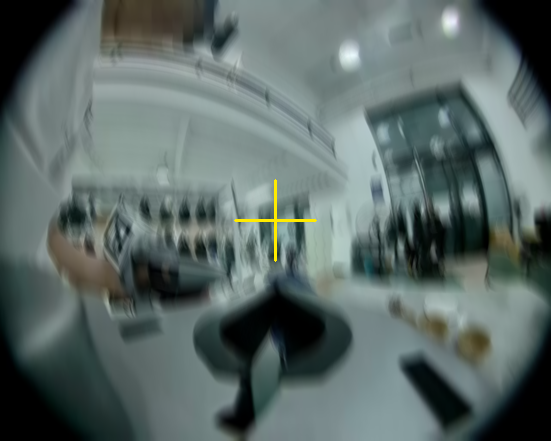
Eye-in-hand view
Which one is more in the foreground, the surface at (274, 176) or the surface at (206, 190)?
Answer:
The surface at (206, 190)
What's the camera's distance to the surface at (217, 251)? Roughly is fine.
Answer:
1.6 m
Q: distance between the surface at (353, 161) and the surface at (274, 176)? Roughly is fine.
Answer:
2.4 m
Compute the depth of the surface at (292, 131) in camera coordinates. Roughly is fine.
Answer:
1.8 m
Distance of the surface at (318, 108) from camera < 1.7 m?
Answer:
No
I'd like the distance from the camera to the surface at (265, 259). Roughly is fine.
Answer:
4.2 m
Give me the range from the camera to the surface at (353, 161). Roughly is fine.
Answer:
3.2 m
